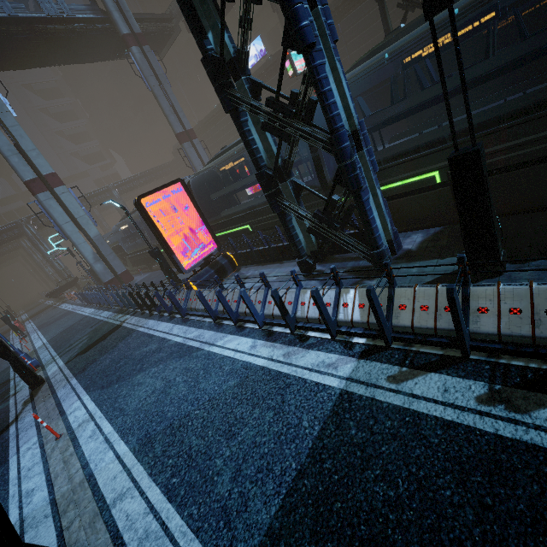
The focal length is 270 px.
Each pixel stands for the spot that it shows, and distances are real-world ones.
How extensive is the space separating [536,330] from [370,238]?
3.85 m

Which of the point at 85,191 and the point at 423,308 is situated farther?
the point at 85,191

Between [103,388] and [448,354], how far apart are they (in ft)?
32.1

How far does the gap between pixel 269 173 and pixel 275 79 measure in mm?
32839

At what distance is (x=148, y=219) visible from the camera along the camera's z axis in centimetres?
1099

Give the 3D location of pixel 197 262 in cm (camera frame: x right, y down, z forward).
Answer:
(-349, -49, 1248)

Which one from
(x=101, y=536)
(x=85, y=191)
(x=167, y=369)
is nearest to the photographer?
(x=101, y=536)

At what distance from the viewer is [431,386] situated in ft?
13.4

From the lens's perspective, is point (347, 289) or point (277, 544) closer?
point (277, 544)

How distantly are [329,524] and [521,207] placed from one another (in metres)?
8.38

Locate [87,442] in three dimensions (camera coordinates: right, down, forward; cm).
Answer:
(-460, 418, 677)

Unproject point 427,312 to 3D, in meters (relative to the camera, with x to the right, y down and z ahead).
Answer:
(2.68, 0.68, 4.75)

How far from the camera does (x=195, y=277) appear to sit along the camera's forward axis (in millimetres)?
12180

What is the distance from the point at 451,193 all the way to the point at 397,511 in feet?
25.2

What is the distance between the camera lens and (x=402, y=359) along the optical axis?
4.73 metres

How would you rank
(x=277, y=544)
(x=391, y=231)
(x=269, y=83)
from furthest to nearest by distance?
(x=269, y=83) → (x=391, y=231) → (x=277, y=544)

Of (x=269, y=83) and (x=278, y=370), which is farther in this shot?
(x=269, y=83)

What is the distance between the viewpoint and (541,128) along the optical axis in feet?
19.6

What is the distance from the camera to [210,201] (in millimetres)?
15750

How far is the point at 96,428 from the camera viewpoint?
7098 mm

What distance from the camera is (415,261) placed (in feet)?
23.4

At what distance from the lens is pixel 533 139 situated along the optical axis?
609 cm

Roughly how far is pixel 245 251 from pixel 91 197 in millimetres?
45279
